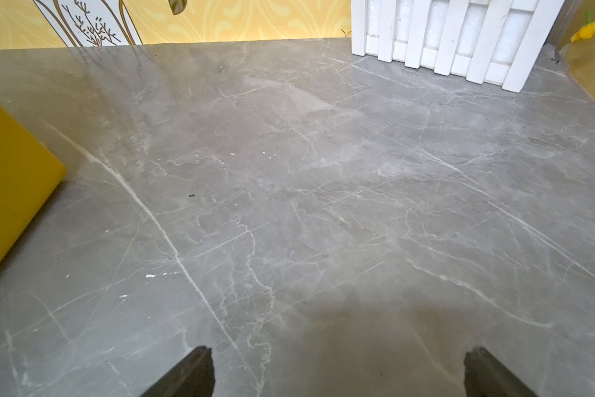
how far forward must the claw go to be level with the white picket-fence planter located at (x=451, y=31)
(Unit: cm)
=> 25.9
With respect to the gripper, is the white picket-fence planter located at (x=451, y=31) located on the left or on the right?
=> right
